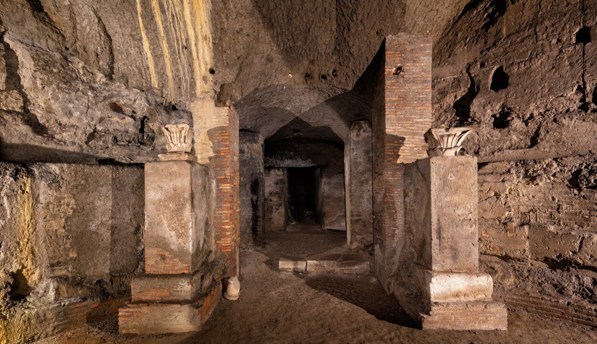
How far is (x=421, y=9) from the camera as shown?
4609mm

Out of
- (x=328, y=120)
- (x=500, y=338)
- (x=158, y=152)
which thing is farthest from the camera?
(x=328, y=120)

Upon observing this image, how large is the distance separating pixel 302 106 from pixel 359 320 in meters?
4.53

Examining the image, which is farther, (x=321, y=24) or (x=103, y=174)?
(x=321, y=24)

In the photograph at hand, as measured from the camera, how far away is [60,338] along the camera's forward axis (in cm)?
330

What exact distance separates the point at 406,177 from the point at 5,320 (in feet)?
17.7

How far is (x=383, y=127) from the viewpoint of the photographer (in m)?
4.70

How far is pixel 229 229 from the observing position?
15.5ft

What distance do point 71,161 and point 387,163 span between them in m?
4.80

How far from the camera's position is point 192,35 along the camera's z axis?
4.48m

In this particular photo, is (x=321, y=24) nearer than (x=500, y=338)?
No

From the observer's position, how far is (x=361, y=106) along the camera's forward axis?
598 centimetres

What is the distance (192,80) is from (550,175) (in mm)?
5734

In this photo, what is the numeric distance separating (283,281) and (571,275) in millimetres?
4245

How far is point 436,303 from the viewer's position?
3.32 meters

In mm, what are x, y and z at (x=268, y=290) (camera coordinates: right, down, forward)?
(-519, 2061, 4734)

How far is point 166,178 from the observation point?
11.8 ft

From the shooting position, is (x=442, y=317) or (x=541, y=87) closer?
(x=442, y=317)

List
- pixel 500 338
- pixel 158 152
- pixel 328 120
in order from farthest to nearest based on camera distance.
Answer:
pixel 328 120 > pixel 158 152 > pixel 500 338

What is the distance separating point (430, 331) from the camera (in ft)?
10.8

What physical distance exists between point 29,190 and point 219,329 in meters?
2.89

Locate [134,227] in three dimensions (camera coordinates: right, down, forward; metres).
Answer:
(-2.49, 0.84, 4.13)

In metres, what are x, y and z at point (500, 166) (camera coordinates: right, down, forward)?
(3.17, -0.08, 4.26)
